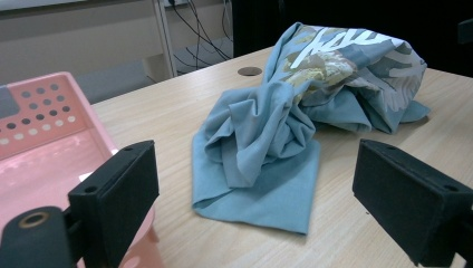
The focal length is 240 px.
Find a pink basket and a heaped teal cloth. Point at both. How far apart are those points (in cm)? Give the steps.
Pink basket: at (56, 143), depth ~ 32.2 cm
Heaped teal cloth: at (344, 74), depth ~ 22.9 cm
Difference in the image plane ~ 35.1 cm
Depth difference = 32.2 - 22.9 = 9.3 cm
Total distance = sqrt(difference in the image plane**2 + depth difference**2) = sqrt(35.1**2 + 9.3**2) = 36.3 cm
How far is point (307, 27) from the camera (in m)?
0.300
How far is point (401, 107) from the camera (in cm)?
29.8
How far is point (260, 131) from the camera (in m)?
0.220
